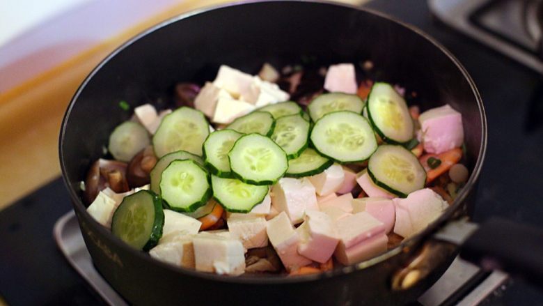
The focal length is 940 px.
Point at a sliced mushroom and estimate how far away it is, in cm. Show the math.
Pixel: (140, 167)
Opposite edges: (131, 187), (152, 146)
Span in the image = √((152 − 131)² + (187 − 146)²) = 46 px
True span ≈ 2.9 cm
Depth = focal length × true span / span in the image = 940 × 2.9 / 46 = 59.3 cm
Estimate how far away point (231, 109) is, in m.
0.60
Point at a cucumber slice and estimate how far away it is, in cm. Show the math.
Pixel: (344, 136)
Opposite edges: (311, 130), (376, 144)
Span in the image = √((376 − 311)² + (144 − 130)²) = 66 px
True span ≈ 4.0 cm
Depth = focal length × true span / span in the image = 940 × 4.0 / 66 = 57.0 cm
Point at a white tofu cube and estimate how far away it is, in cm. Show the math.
Pixel: (285, 242)
Opposite edges: (275, 217), (297, 268)
Span in the image = √((297 − 275)² + (268 − 217)²) = 56 px
True span ≈ 3.0 cm
Depth = focal length × true span / span in the image = 940 × 3.0 / 56 = 50.4 cm
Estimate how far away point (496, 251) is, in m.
0.42
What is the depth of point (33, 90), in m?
0.67
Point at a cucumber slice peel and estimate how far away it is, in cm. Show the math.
Pixel: (139, 220)
Opposite edges: (134, 247), (145, 190)
Span in the image = √((145 − 134)² + (247 − 190)²) = 58 px
True span ≈ 3.2 cm
Depth = focal length × true span / span in the image = 940 × 3.2 / 58 = 51.9 cm
